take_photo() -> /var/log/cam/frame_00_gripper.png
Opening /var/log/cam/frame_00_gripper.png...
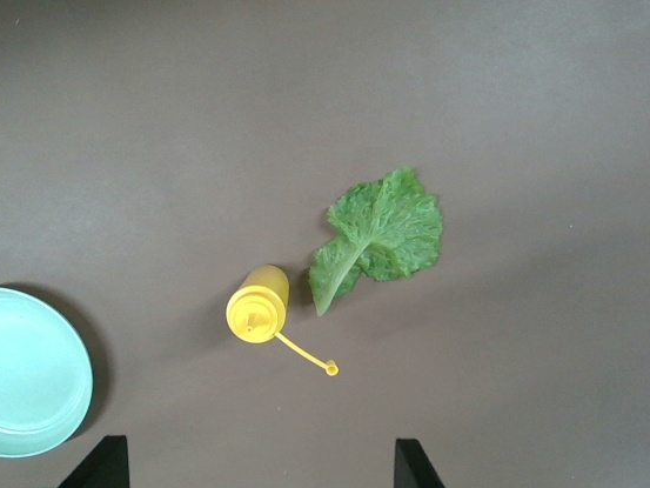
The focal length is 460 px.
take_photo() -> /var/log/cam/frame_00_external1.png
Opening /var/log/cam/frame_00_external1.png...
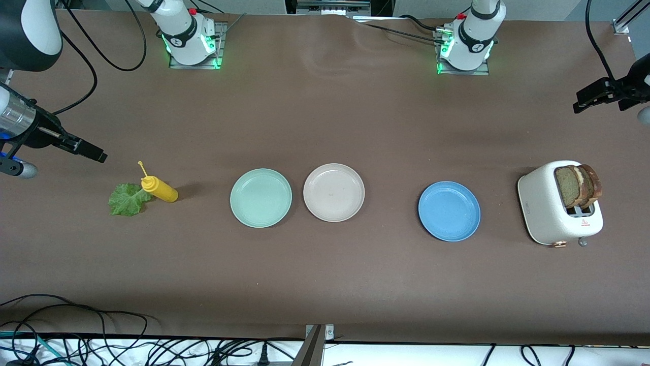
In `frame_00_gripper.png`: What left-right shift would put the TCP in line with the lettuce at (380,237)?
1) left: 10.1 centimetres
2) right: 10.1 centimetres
2) right: 10.1 centimetres
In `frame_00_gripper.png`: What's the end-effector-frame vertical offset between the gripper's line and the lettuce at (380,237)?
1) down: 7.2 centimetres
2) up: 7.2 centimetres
2) up: 7.2 centimetres
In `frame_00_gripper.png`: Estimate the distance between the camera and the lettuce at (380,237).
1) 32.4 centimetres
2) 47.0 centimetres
2) 47.0 centimetres
